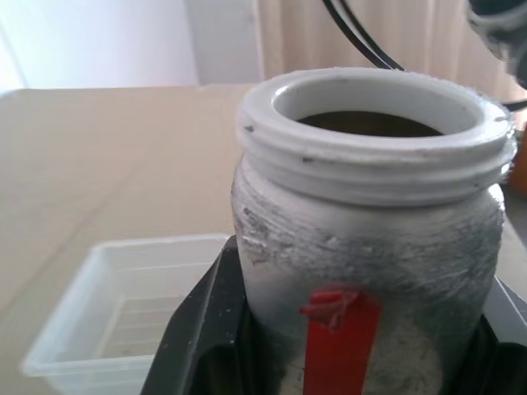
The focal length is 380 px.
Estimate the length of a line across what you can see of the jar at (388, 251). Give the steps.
Actual span ≈ 4.1 cm
Opposite edges: (239, 249), (497, 253)
Apparent span = √((497 - 239)² + (253 - 249)²) = 258 px
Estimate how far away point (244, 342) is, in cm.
6.1
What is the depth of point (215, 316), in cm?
6.2
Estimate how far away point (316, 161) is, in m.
0.050
